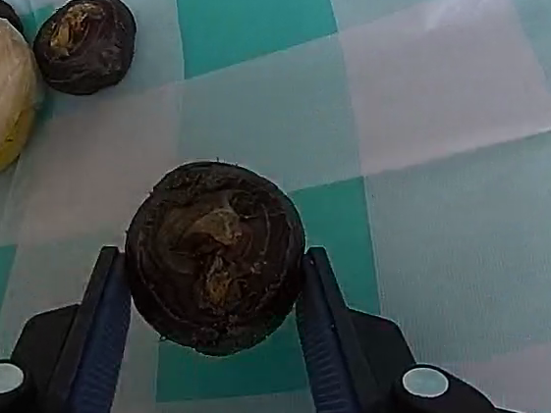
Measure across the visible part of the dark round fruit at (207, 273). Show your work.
True size ~ 3.7 cm
Edge pixels: (179, 344), (250, 170)
Apparent size = sqrt((250 - 179)**2 + (344 - 170)**2) = 188 px
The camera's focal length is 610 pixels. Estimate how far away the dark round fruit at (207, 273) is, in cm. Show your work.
Depth = focal length * true size / apparent size = 610 * 3.7 / 188 = 12.0 cm
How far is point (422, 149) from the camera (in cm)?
15.5
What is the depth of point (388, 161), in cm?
15.7
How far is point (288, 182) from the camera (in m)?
0.166
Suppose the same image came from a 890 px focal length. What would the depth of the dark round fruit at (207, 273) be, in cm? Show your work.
Depth = focal length * true size / apparent size = 890 * 3.7 / 188 = 17.5 cm
